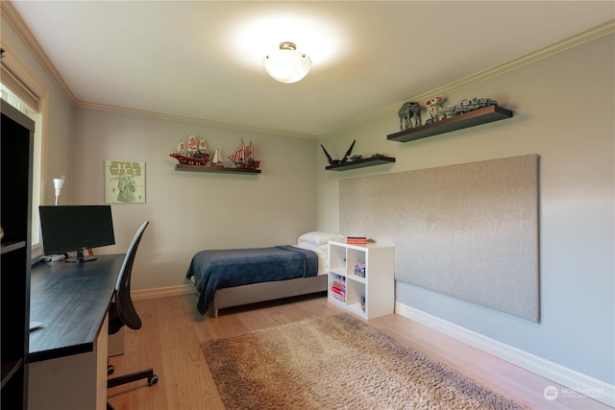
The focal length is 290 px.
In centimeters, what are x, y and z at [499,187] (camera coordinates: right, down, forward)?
(154, -14, 234)

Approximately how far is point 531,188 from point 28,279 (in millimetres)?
2787

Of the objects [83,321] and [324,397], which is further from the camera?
[324,397]

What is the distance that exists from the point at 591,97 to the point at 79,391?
124 inches

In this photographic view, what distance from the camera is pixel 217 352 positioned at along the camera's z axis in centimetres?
231

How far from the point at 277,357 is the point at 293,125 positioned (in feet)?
9.79

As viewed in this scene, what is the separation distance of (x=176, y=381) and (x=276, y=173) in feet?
9.96

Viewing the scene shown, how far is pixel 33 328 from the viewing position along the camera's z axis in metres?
1.06

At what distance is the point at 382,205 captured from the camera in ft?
11.2

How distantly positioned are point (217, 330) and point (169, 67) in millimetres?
2374

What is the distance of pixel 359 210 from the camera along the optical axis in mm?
3770

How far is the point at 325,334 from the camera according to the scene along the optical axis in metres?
2.66

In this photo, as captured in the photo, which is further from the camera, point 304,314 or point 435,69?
point 304,314

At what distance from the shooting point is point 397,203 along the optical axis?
3.24m

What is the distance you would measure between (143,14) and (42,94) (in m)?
1.26

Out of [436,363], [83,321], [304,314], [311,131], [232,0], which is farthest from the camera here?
[311,131]

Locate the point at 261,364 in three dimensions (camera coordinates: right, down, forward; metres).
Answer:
(-0.34, 1.18, 2.15)

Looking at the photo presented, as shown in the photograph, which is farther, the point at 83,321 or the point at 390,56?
the point at 390,56

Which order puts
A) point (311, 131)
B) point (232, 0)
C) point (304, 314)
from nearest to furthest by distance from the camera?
point (232, 0) → point (304, 314) → point (311, 131)

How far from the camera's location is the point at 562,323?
202cm

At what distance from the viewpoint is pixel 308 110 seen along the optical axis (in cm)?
352

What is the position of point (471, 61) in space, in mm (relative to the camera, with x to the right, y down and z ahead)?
(1300, -1136, 2316)

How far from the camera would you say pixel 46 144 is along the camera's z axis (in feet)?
8.07
